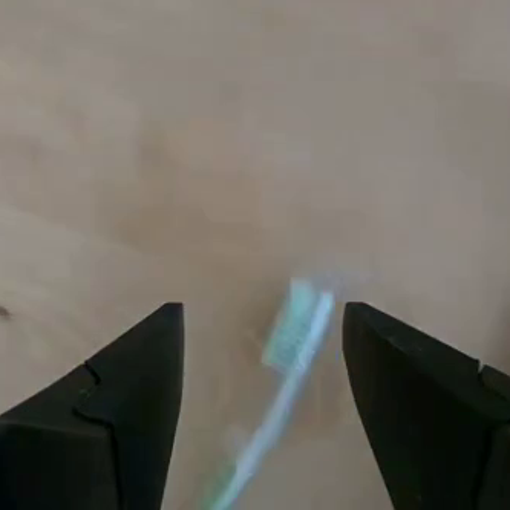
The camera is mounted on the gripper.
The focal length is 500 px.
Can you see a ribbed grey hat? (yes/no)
No.
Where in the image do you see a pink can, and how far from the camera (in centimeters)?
Not in view.
How far in front of the tool tip does the green toothbrush near 297,334 sit along the tool axis, ignoring sideways offset in centimeters? Leave out the unit.
5.9
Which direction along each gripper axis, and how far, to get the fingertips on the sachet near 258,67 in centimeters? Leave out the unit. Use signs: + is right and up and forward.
Sachet not found.
